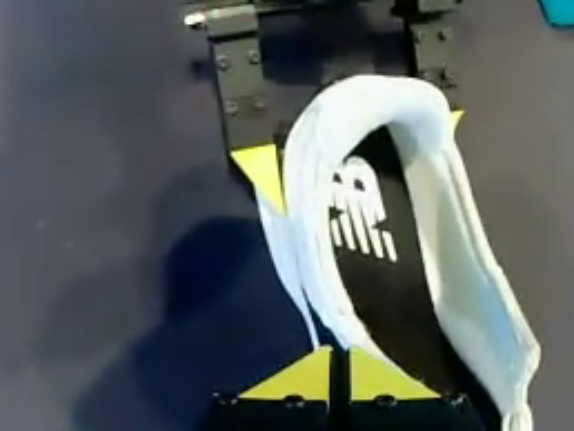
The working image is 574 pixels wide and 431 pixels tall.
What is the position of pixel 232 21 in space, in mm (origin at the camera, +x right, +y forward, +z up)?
(-25, 188, 83)

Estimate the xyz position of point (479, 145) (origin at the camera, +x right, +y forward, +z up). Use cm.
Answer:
(12.0, 27.4, 4.3)

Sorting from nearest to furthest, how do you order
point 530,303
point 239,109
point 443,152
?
point 443,152, point 239,109, point 530,303

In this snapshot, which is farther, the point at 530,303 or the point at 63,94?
the point at 530,303

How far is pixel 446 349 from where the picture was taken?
0.697ft

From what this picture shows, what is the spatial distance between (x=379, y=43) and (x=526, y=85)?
108mm

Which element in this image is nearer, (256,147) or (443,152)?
(443,152)

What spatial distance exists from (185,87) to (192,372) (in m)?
0.160

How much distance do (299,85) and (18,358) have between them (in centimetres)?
23.5

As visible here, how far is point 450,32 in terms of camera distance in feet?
0.677

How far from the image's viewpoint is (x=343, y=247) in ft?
0.734

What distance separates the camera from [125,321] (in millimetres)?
247

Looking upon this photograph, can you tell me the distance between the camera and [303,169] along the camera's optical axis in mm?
152

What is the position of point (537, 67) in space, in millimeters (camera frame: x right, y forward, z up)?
(173, 281, 102)

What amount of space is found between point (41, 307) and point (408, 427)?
0.761 ft

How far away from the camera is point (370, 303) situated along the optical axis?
218 millimetres

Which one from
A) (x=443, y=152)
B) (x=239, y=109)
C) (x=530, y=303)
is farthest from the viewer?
(x=530, y=303)

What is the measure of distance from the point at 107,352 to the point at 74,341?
21 millimetres

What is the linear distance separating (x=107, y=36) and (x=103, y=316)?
6.34 inches

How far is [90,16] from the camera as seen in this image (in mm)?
249

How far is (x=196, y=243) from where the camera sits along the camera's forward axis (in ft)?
0.829

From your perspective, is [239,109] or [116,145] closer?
[239,109]

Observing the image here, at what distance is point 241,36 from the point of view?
0.193 m
